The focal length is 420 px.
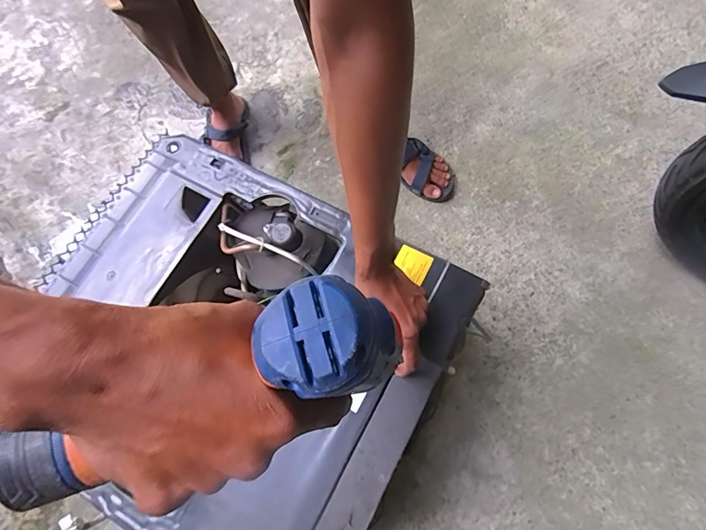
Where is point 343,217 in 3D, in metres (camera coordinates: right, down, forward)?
(-0.010, -0.070, 0.591)

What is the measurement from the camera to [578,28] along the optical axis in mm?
952

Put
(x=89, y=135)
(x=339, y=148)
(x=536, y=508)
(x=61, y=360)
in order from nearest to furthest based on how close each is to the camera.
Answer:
(x=61, y=360) < (x=339, y=148) < (x=536, y=508) < (x=89, y=135)

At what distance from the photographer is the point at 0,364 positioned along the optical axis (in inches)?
6.71

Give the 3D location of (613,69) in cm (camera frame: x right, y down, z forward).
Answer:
(64.2, -48.1, 92.9)

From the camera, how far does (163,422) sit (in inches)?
7.44

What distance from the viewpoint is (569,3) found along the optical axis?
3.231ft

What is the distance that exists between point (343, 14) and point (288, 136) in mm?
795

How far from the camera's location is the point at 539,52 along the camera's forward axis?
95.7 centimetres

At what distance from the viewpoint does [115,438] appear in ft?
0.634

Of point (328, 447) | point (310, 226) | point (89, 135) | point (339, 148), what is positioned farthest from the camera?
point (89, 135)

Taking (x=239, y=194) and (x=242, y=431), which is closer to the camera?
(x=242, y=431)

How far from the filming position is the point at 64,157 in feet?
3.469

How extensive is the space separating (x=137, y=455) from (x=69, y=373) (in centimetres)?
4.8

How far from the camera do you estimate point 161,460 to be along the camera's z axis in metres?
0.198

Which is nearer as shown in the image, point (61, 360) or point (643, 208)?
point (61, 360)

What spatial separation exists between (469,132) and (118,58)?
902 millimetres

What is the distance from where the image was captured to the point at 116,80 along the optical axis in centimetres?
108.5

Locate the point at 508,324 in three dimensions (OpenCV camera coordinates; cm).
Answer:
(32.4, 12.0, 84.8)

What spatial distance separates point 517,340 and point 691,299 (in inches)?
14.90

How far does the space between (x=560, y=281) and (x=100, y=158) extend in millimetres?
1095

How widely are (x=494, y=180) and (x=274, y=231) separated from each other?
0.535 meters

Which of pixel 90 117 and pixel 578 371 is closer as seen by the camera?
pixel 578 371
